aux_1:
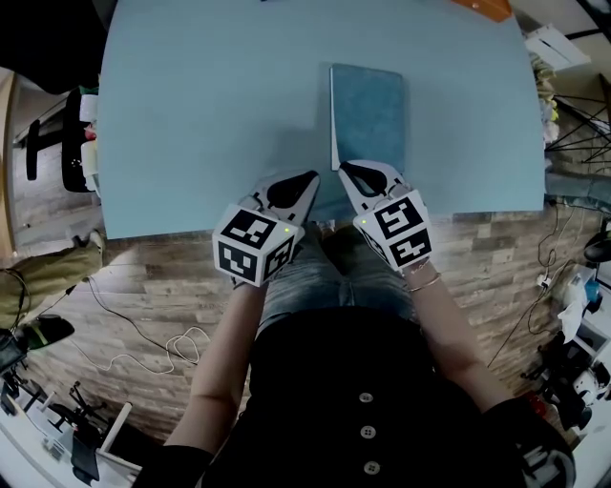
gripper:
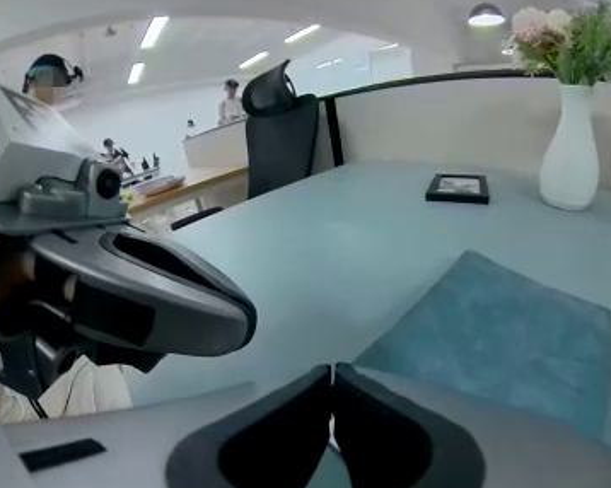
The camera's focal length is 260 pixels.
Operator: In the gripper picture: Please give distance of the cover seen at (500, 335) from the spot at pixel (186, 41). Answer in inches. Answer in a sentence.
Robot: The distance separating the cover seen at (500, 335) and the spot at pixel (186, 41) is roughly 219.5 inches.
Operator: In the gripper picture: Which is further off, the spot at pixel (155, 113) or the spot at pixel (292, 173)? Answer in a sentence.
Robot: Between the spot at pixel (155, 113) and the spot at pixel (292, 173), the greater distance from the camera belongs to the spot at pixel (155, 113).
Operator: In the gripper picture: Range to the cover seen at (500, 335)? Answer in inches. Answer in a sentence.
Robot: The cover seen at (500, 335) has a depth from the camera of 5.9 inches.
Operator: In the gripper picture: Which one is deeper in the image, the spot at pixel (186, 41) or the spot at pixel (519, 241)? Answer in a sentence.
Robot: When the spot at pixel (519, 241) and the spot at pixel (186, 41) are compared by camera distance, the farther is the spot at pixel (186, 41).
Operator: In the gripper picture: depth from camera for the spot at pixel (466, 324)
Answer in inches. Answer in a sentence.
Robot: In camera coordinates, the spot at pixel (466, 324) has a depth of 6.6 inches.
